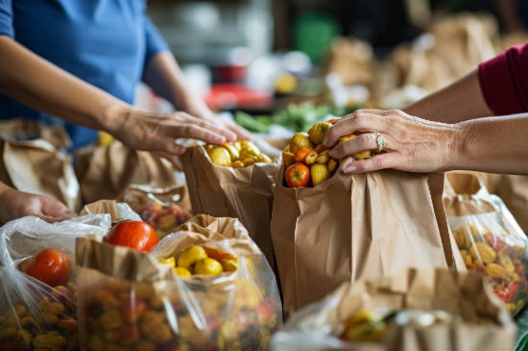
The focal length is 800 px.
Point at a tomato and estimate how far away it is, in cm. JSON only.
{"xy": [132, 236], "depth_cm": 108.9}
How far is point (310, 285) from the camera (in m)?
1.069
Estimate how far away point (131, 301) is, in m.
0.945
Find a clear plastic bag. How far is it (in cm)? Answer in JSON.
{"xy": [177, 298], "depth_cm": 94.9}
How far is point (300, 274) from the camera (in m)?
1.078
